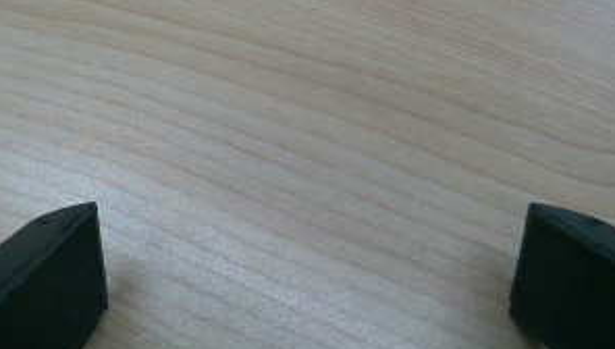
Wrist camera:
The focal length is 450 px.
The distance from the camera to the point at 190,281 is 9.8 centimeters.
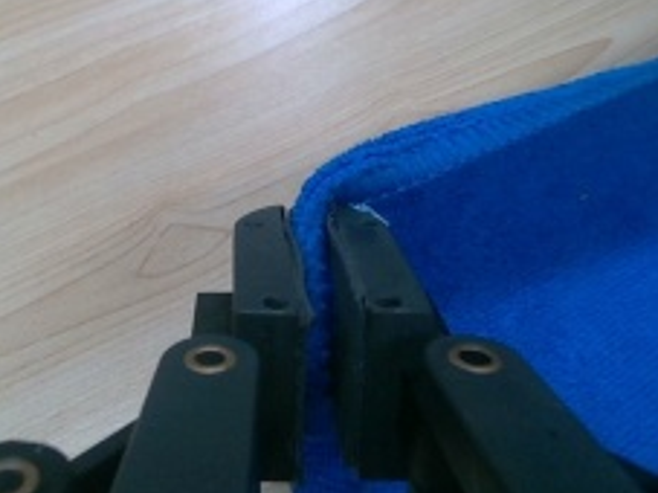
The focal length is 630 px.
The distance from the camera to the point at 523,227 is 18.1 centimeters.
